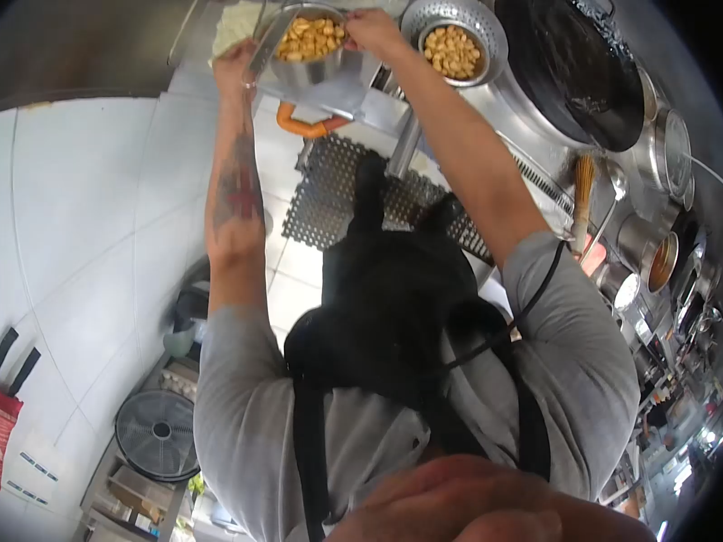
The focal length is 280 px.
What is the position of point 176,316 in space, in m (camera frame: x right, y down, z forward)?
(-0.862, 0.212, 1.074)

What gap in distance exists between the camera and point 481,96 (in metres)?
0.54

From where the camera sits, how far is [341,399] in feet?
0.73

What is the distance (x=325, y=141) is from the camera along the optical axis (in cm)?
121.2

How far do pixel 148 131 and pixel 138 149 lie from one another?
52mm

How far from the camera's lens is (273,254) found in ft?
4.83

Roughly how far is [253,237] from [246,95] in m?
0.21

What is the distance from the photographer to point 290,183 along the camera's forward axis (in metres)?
1.30

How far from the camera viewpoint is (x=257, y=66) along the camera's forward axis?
10.52 inches

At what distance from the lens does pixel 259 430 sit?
0.623 feet

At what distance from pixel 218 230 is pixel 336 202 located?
1.07 metres

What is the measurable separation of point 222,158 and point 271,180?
1.07 m

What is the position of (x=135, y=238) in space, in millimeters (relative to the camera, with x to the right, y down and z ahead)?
(-662, -105, 611)

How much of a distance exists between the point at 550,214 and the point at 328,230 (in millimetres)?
1079

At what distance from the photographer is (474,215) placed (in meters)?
0.31

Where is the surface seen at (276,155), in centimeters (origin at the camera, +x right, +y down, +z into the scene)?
(-40.8, -57.3, 123.6)

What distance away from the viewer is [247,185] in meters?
0.35

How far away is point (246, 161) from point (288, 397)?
12.06 inches
